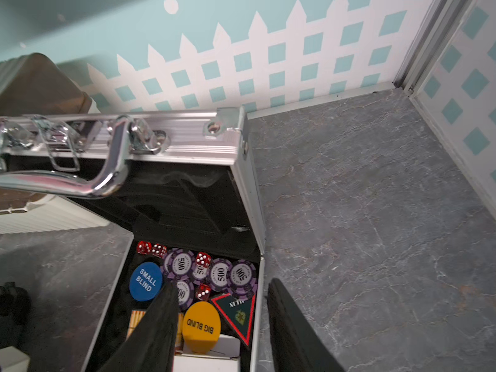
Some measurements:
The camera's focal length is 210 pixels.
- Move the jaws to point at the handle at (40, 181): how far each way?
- left by 104 mm / up by 34 mm
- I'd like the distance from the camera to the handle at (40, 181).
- 118 mm
